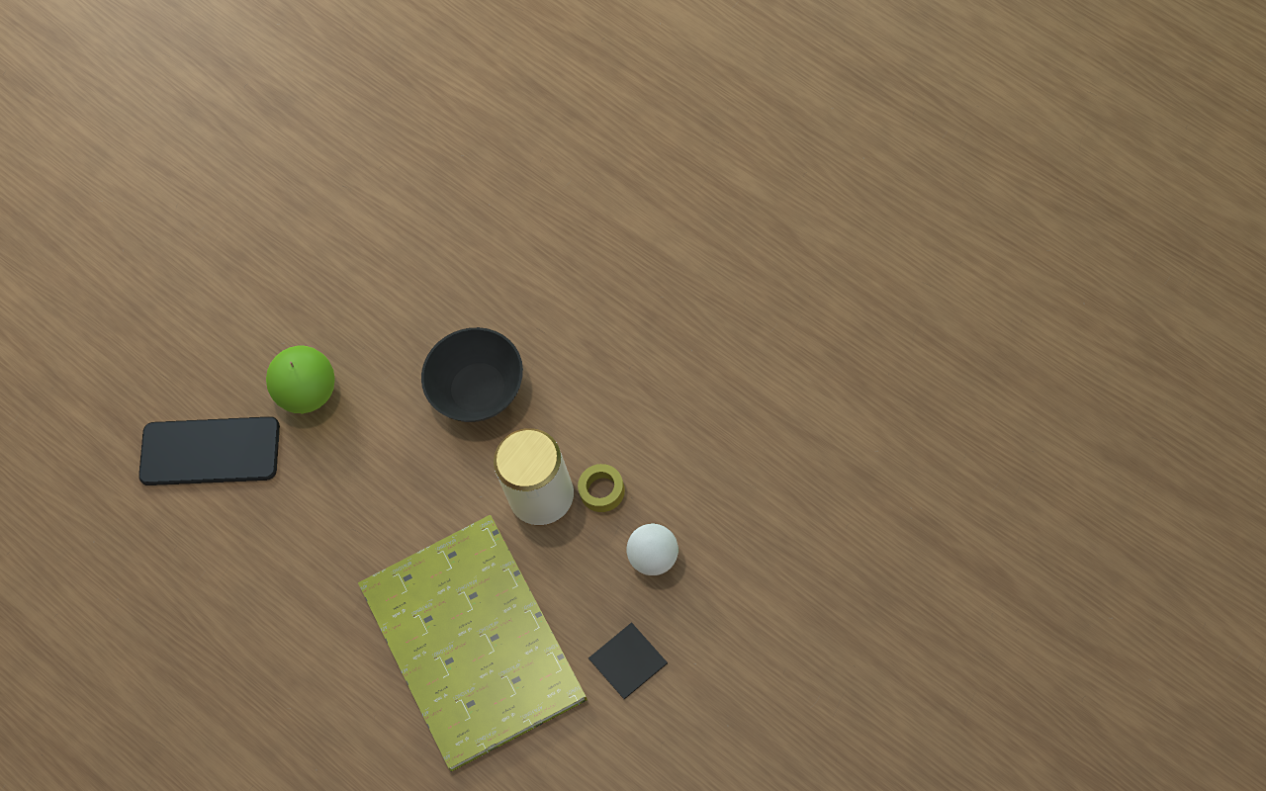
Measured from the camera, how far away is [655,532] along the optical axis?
2611mm

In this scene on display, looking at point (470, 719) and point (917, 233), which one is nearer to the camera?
point (470, 719)

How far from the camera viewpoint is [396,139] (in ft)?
9.589

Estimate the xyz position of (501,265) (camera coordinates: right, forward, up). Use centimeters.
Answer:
(-15.5, 283.3, 15.3)

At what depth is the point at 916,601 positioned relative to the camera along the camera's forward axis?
2601 millimetres

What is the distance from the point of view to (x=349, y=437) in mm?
2763

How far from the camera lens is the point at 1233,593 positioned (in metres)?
2.563

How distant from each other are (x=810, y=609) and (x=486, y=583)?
1.177 feet

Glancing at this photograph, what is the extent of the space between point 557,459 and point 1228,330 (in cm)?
76.8

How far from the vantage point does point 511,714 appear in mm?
2587

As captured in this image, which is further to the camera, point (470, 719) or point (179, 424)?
point (179, 424)

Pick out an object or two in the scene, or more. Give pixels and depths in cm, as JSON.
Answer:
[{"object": "phone", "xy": [209, 451], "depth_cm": 276.7}, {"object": "bowl", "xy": [472, 375], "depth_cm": 277.3}]

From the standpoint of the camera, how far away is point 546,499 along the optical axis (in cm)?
262.6

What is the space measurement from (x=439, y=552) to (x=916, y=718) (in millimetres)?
558

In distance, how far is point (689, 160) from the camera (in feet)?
9.392

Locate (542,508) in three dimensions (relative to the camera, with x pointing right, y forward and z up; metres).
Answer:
(-0.100, 2.643, -0.125)

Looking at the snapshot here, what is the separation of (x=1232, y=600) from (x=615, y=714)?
2.201 feet
